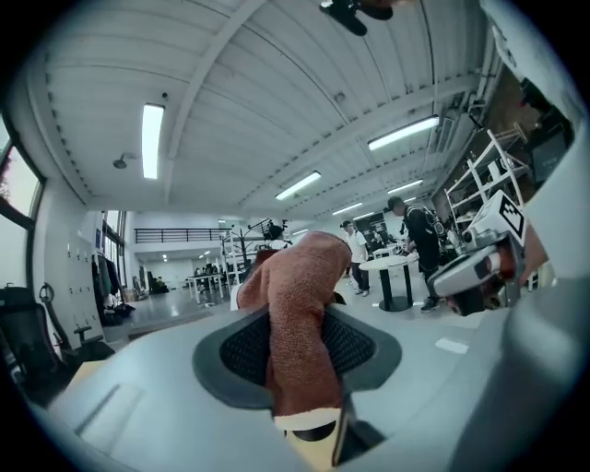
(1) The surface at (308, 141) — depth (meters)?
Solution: 2.04 m
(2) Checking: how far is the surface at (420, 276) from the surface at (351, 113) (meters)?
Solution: 3.62 m
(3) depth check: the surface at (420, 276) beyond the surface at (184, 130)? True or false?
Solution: true
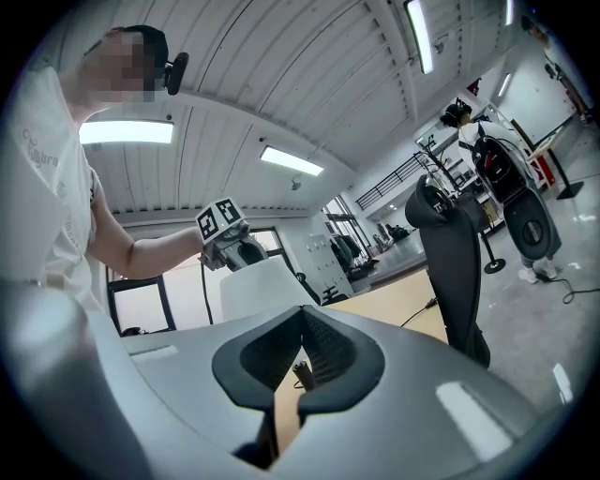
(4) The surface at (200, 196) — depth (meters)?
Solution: 2.01 m
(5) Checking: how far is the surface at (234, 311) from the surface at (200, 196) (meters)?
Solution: 2.54 m
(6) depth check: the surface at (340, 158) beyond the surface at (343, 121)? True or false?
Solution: true
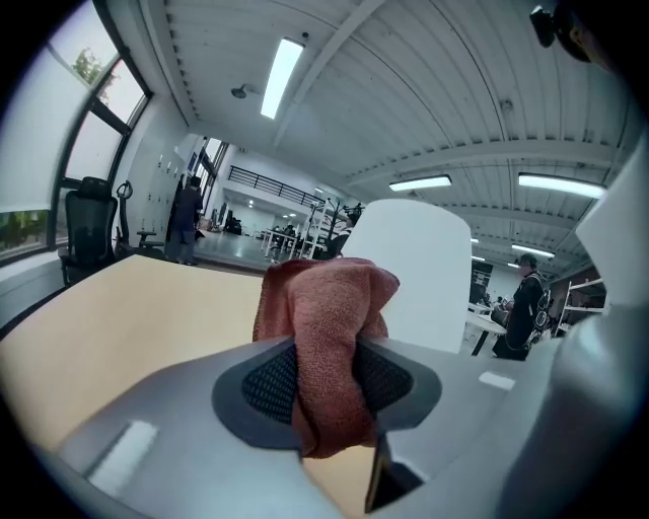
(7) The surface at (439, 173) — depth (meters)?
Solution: 2.16 m
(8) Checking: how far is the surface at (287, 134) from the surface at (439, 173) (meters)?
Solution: 2.90 m
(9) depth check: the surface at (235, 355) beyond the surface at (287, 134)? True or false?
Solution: false
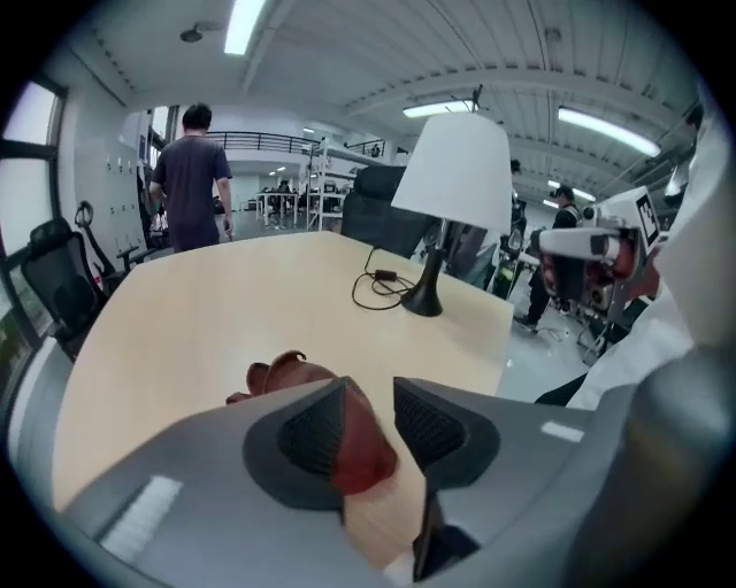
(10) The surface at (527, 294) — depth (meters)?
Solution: 2.64 m
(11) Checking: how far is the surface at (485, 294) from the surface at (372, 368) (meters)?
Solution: 0.46 m
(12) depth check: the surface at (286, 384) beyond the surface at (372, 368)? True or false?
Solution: false
